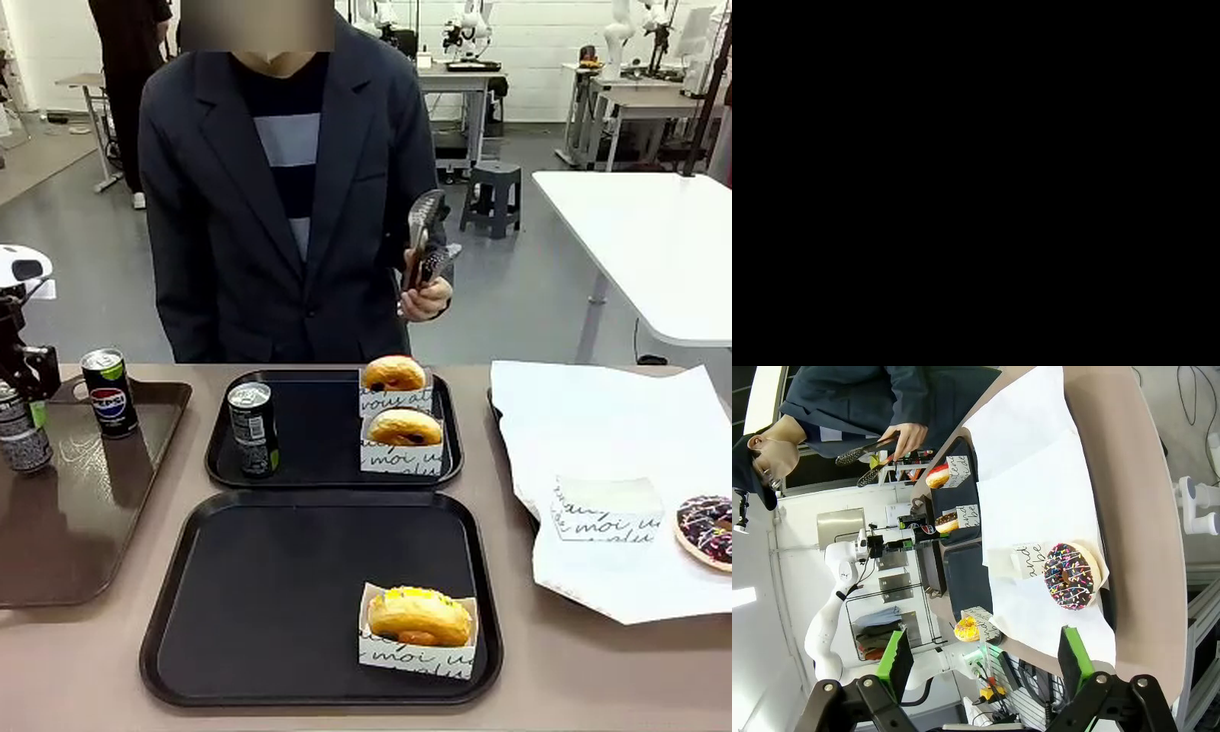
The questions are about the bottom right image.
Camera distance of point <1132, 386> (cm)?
about 24.1 centimetres
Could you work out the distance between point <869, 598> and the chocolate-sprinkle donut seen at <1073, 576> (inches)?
about 173.7 inches
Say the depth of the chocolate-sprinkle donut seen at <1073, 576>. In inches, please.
about 13.5 inches
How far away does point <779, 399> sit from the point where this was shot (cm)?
about 233.9 centimetres
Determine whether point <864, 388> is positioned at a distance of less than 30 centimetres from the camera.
nope
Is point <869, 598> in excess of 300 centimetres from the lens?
yep
